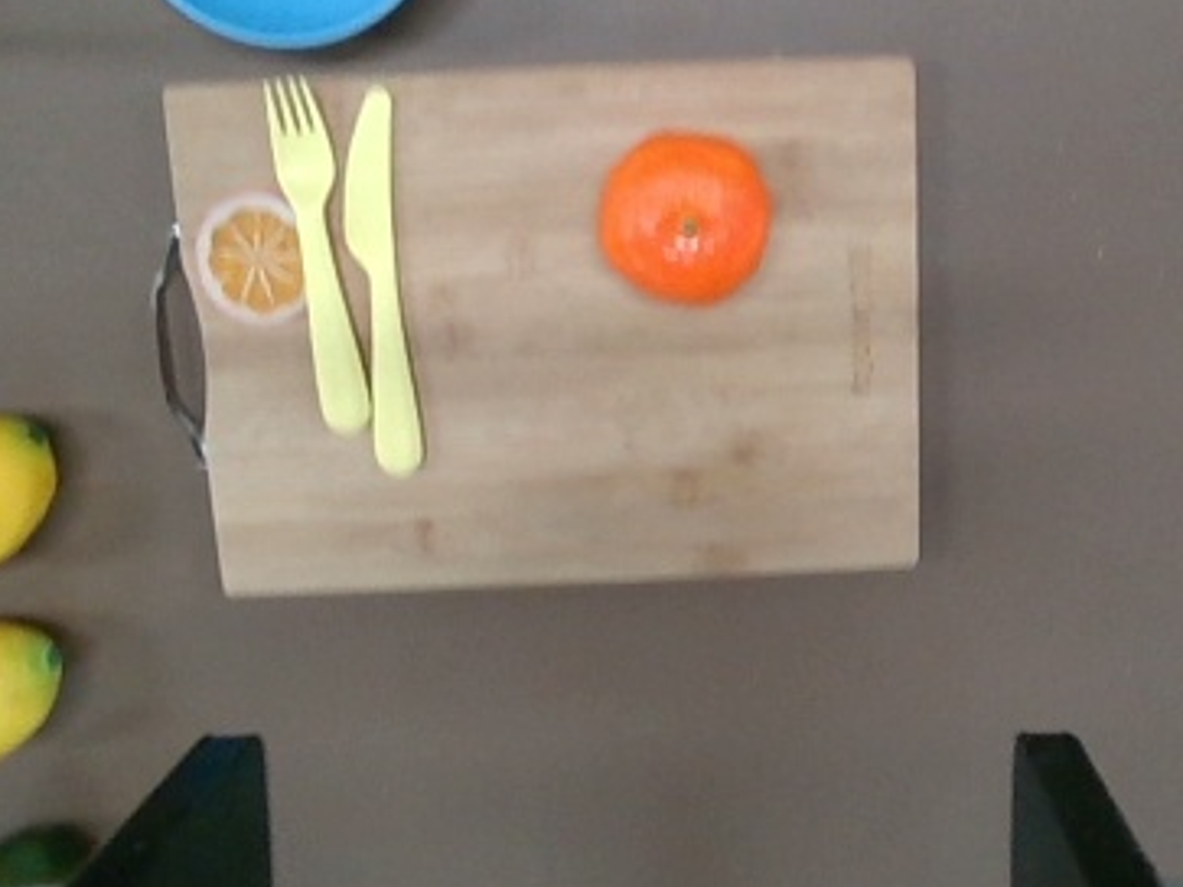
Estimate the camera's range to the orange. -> The orange sits about 504 mm away.
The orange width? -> Somewhere near 70 mm.
